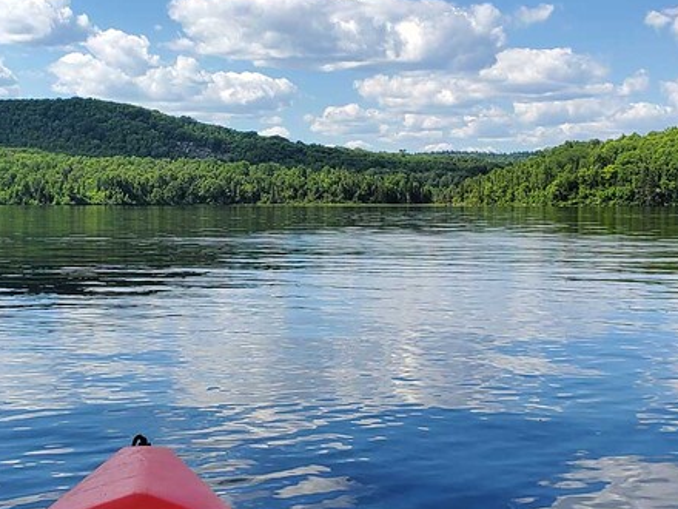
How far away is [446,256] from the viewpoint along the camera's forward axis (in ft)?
139

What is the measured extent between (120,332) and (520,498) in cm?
1119

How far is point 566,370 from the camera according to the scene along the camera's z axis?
15783 millimetres

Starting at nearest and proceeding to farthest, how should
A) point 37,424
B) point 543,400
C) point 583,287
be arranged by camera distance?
point 37,424, point 543,400, point 583,287

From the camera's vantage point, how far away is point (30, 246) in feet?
161

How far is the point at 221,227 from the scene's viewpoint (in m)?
77.1

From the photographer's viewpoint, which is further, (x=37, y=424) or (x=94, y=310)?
(x=94, y=310)

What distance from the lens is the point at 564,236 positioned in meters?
61.4

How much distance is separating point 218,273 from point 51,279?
537 centimetres

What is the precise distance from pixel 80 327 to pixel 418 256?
24270 millimetres

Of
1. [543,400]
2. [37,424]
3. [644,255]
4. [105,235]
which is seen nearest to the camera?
[37,424]

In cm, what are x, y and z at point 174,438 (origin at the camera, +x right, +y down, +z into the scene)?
(-175, 196, 1092)

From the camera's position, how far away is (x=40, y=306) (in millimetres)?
22984

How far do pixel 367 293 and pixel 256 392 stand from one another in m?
13.3

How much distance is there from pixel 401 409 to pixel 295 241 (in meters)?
43.1

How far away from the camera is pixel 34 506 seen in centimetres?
836

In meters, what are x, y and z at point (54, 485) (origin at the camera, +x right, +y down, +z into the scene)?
(-2.52, 2.05, 9.00)

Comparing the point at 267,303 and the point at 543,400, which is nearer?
the point at 543,400

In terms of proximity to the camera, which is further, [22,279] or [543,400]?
[22,279]

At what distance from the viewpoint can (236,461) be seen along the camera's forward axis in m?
10.1

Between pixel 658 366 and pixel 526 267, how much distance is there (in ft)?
66.3

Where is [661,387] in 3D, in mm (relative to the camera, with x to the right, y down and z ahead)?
(4261, 1793, 14583)

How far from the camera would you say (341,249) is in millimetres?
48063
